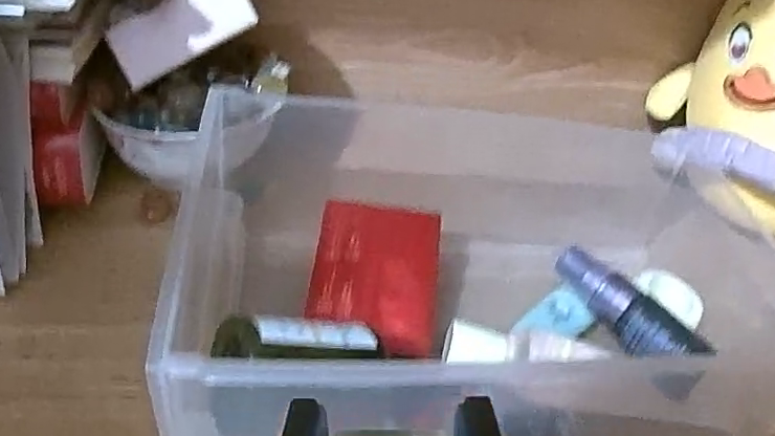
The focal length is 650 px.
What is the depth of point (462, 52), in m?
0.413
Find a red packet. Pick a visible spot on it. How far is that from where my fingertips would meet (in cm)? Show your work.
Where the fingertips would meet: pixel (391, 424), depth ≈ 13.1 cm
Red packet: pixel (379, 257), depth ≈ 28.5 cm
Forward = object depth - fingertip depth = 28.5 - 13.1 = 15.4 cm
Right of the fingertips ≈ -0.6 cm
Down from the fingertips ≈ -3.5 cm
Distance = √(forward² + right² + down²) = √(15.4² + (-0.6)² + (-3.5)²) = 15.8 cm
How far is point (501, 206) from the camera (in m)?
0.339
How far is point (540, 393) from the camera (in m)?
0.190
